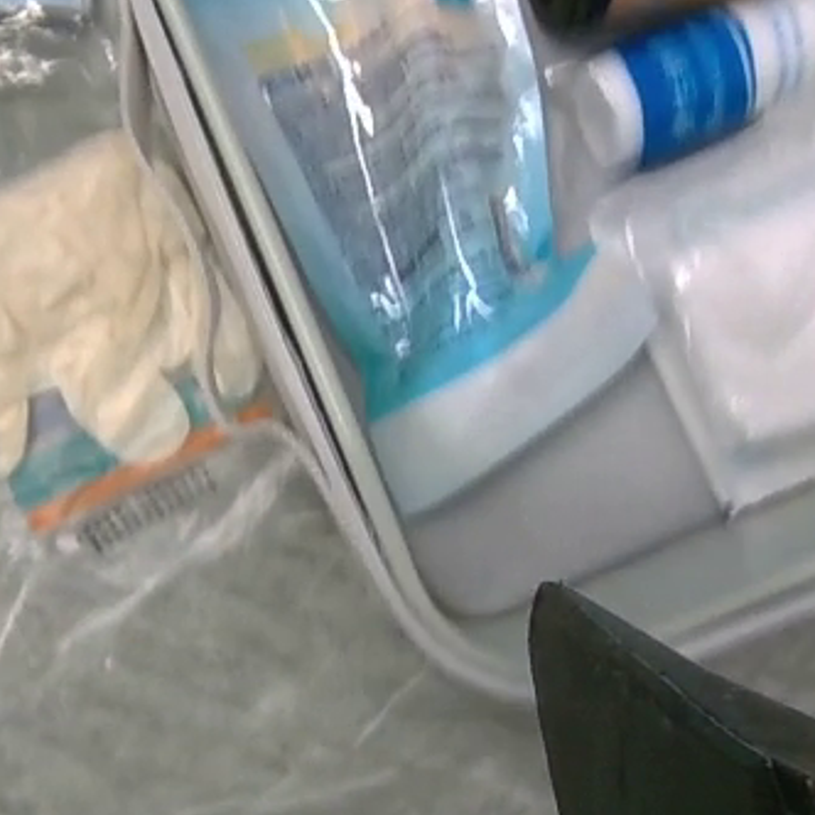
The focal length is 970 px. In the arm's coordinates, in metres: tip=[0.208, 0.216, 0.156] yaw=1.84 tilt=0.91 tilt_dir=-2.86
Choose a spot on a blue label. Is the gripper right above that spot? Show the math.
Blue label: at (691, 72)
Where the gripper would land: (286, 564)
Gap right in the image ≈ 0.110 m
Gap up in the image ≈ 0.134 m
Image right, in the arm's axes = (cos(yaw), sin(yaw)) = (cos(1.84), sin(1.84)) = (-0.266, 0.964)
Image up, in the arm's axes = (-sin(yaw), cos(yaw)) = (-0.964, -0.266)
Move = gap right * image right + gap up * image up = 0.110 * (-0.266, 0.964) + 0.134 * (-0.964, -0.266) = (-0.158, 0.070) m
New position = tip + move = (0.208, 0.216) + (-0.158, 0.070) = (0.050, 0.286) m
Distance to move = sqrt((-0.158)^2 + 0.070^2) = 0.173 m
Lined up (within 0.02 m)? 0.173 >= 0.02, so no
